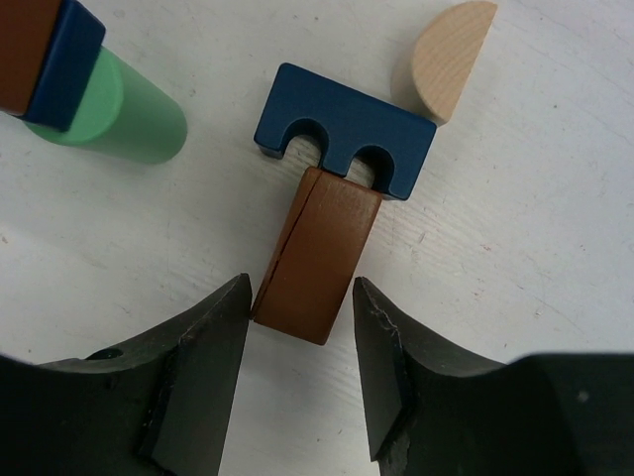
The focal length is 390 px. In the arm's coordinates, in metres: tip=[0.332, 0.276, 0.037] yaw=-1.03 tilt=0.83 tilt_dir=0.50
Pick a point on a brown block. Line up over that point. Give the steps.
Brown block: pixel (333, 212)
Spot straight below the gripper: (300, 287)
Offset right in the image ≈ 0.011 m
Offset up in the image ≈ 0.028 m
Image right, in the arm's axes = (cos(yaw), sin(yaw)) = (cos(-1.03), sin(-1.03)) = (0.515, -0.857)
Image up, in the arm's axes = (-sin(yaw), cos(yaw)) = (0.857, 0.515)
Move = offset right * image right + offset up * image up = 0.011 * (0.515, -0.857) + 0.028 * (0.857, 0.515) = (0.030, 0.005) m
Goal = tip + move = (0.332, 0.276) + (0.030, 0.005) = (0.362, 0.281) m
Length of the move = sqrt(0.030^2 + 0.005^2) = 0.030 m
Lined up before the move (within 0.02 m)? 0.030 >= 0.02, so no
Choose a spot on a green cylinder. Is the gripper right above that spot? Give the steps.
Green cylinder: pixel (126, 118)
Spot straight below the gripper: (300, 287)
Offset right in the image ≈ -0.050 m
Offset up in the image ≈ 0.053 m
Image right, in the arm's axes = (cos(yaw), sin(yaw)) = (cos(-1.03), sin(-1.03)) = (0.515, -0.857)
Image up, in the arm's axes = (-sin(yaw), cos(yaw)) = (0.857, 0.515)
Move = offset right * image right + offset up * image up = -0.050 * (0.515, -0.857) + 0.053 * (0.857, 0.515) = (0.020, 0.070) m
Goal = tip + move = (0.332, 0.276) + (0.020, 0.070) = (0.352, 0.346) m
Length of the move = sqrt(0.020^2 + 0.070^2) = 0.073 m
Lined up (within 0.02 m)? 0.073 >= 0.02, so no
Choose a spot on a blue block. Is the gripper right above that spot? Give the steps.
Blue block: pixel (351, 123)
Spot straight below the gripper: (300, 287)
Offset right in the image ≈ 0.017 m
Offset up in the image ≈ 0.059 m
Image right, in the arm's axes = (cos(yaw), sin(yaw)) = (cos(-1.03), sin(-1.03)) = (0.515, -0.857)
Image up, in the arm's axes = (-sin(yaw), cos(yaw)) = (0.857, 0.515)
Move = offset right * image right + offset up * image up = 0.017 * (0.515, -0.857) + 0.059 * (0.857, 0.515) = (0.059, 0.016) m
Goal = tip + move = (0.332, 0.276) + (0.059, 0.016) = (0.391, 0.292) m
Length of the move = sqrt(0.059^2 + 0.016^2) = 0.061 m
Lined up (within 0.02 m)? 0.061 >= 0.02, so no
